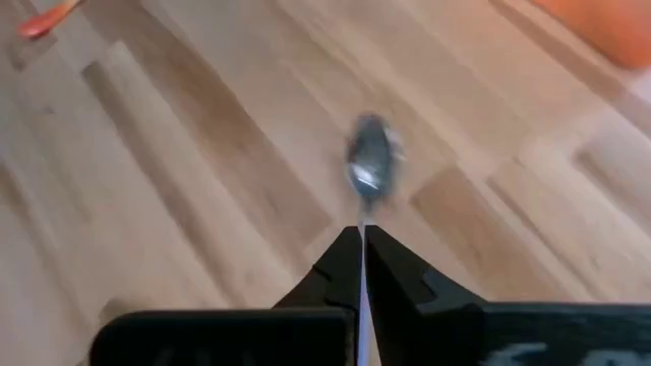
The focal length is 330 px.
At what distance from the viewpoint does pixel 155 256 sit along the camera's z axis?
0.230m

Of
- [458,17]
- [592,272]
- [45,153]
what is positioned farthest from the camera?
[45,153]

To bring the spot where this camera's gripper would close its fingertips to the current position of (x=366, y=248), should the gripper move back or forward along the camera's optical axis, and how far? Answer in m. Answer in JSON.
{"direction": "back", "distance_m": 0.021}

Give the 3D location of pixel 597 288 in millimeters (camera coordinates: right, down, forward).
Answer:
(152, 61, 187)

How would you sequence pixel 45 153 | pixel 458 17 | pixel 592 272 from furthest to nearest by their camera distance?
pixel 45 153 > pixel 458 17 > pixel 592 272

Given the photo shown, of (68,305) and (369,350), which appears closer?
(369,350)

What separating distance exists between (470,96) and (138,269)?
25.7 cm

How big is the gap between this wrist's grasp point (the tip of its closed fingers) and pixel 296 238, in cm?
11.6

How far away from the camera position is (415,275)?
0.070 m

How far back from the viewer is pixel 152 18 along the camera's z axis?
0.885ft

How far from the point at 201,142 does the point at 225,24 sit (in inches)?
3.82

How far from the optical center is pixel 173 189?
23.8cm

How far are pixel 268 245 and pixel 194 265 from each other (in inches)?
2.11

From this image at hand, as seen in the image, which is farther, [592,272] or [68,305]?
[68,305]

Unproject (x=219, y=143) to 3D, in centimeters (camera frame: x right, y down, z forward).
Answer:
(-8.2, -2.8, 23.9)

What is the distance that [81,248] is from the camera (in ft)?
0.786

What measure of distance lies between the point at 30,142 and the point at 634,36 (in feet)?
1.396

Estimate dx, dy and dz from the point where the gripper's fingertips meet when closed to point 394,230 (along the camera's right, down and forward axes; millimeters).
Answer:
(29, 12, 101)

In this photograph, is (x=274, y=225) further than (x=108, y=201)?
No

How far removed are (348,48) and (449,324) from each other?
22.6cm

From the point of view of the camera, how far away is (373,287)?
0.280ft

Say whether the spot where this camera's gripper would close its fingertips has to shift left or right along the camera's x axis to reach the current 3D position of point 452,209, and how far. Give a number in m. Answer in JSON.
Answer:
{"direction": "right", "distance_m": 0.065}

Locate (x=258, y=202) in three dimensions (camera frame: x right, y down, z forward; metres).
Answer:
(-0.050, 0.014, 0.227)

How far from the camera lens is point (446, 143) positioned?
21.5cm

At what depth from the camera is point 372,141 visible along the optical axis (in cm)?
22.2

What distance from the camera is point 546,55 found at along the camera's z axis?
0.216m

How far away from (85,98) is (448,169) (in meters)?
0.285
